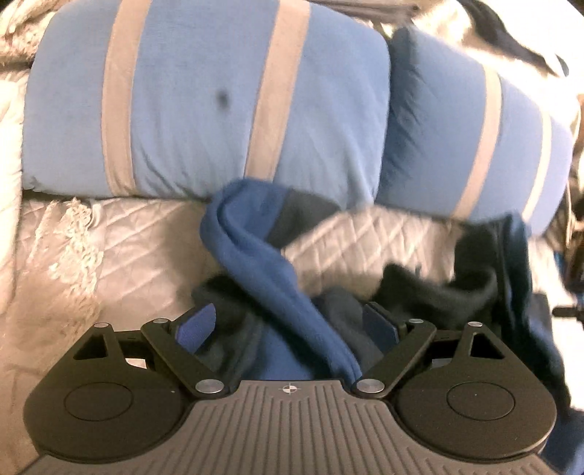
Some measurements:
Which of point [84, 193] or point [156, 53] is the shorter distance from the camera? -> point [156, 53]
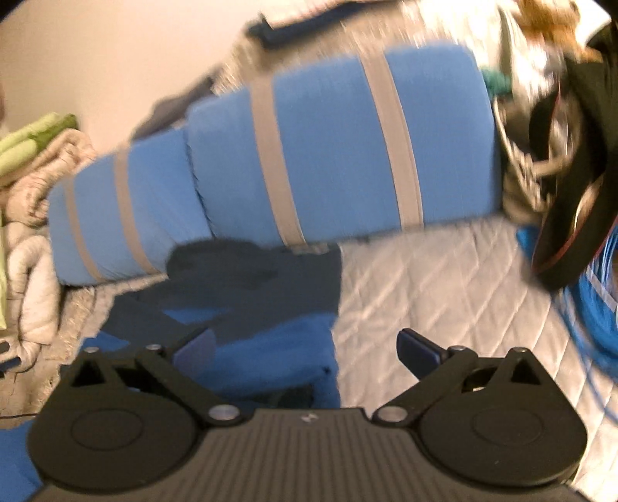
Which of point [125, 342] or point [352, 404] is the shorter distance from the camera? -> point [352, 404]
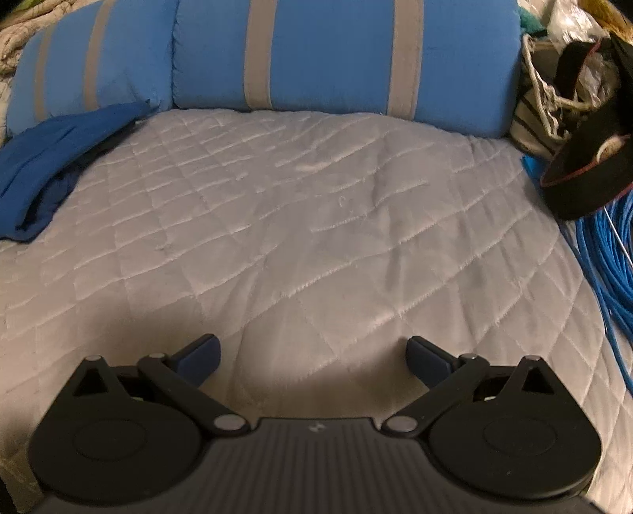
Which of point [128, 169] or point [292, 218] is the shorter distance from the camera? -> point [292, 218]
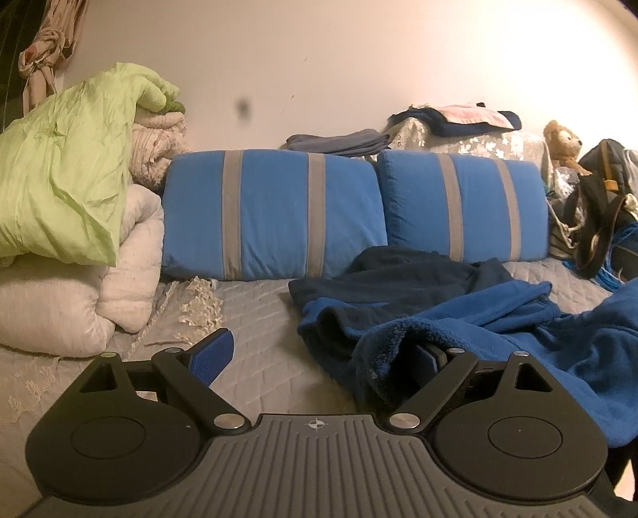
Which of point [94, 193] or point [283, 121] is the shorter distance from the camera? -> point [94, 193]
